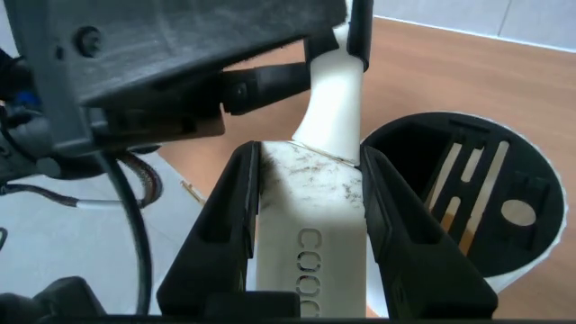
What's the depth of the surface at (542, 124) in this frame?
46.0 cm
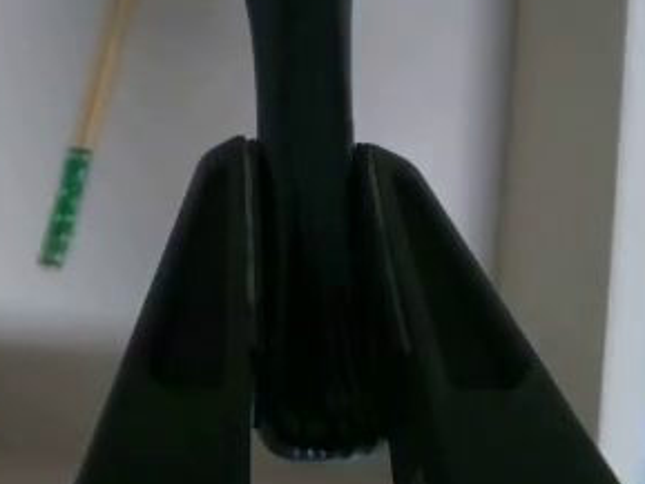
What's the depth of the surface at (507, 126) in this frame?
44.7 cm
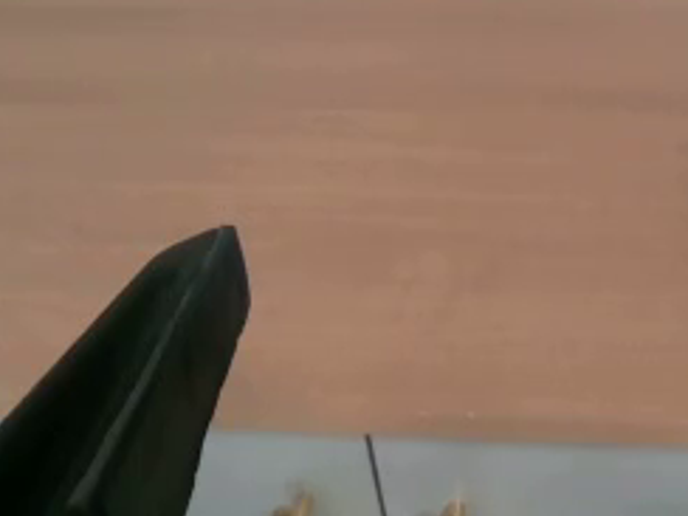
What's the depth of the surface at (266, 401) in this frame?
42.8 cm
